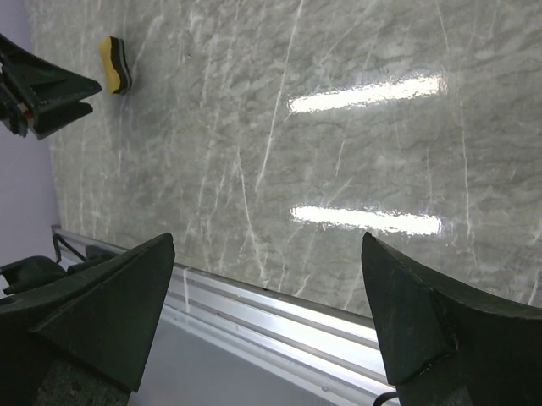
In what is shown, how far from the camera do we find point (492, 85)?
0.200 m

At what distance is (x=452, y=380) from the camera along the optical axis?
0.071 metres

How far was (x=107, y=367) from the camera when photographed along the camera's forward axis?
0.306 ft

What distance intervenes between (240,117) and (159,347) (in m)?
0.381

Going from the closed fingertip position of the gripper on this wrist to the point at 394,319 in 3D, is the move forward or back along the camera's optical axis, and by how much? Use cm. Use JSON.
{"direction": "back", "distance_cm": 4.4}

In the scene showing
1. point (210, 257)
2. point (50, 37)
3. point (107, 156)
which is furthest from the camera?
point (50, 37)

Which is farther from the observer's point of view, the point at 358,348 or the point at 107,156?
the point at 107,156

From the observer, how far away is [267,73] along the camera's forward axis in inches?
12.05

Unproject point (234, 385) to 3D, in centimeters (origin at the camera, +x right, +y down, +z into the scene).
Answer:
(-5.5, 23.1, 41.3)

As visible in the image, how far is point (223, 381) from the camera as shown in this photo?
1.401 feet

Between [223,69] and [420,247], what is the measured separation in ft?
0.831

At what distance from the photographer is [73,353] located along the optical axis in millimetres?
78

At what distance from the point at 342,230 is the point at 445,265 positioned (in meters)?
0.083

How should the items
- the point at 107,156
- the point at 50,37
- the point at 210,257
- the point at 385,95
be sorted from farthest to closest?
the point at 50,37 > the point at 107,156 > the point at 210,257 > the point at 385,95

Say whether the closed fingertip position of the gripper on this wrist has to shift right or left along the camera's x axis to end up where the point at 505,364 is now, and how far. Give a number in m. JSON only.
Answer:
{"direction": "right", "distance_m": 0.044}

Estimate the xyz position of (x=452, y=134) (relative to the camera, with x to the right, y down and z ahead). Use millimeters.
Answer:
(115, -44, 218)

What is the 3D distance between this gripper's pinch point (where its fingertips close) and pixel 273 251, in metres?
0.190

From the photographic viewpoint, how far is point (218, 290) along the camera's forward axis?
1.321 ft

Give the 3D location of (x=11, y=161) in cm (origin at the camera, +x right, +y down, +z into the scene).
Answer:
(-55.9, -8.2, 69.0)

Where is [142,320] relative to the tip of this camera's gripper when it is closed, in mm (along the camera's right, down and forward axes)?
(-42, 24, -33)

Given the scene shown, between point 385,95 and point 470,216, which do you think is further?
point 385,95

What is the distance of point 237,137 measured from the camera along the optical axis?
13.52 inches

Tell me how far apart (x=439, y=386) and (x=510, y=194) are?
0.560 ft

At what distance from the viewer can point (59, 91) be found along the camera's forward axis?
38.6cm

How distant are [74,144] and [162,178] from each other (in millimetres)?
291

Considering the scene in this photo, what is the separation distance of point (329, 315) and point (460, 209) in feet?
0.490

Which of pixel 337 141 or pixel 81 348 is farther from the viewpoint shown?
pixel 337 141
